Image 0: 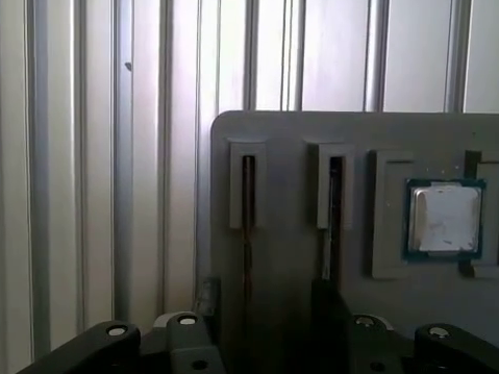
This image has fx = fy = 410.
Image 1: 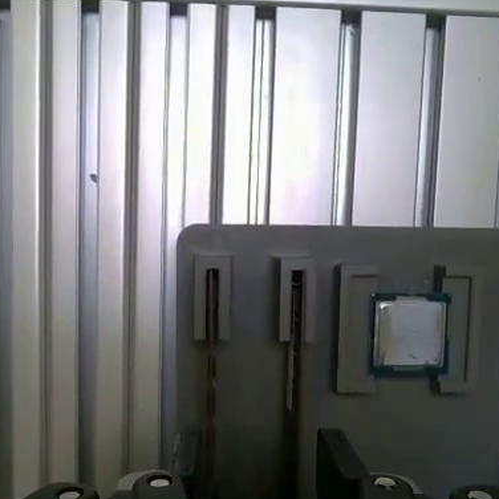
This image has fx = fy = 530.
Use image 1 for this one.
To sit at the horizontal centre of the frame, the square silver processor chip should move left.
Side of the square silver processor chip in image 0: right.
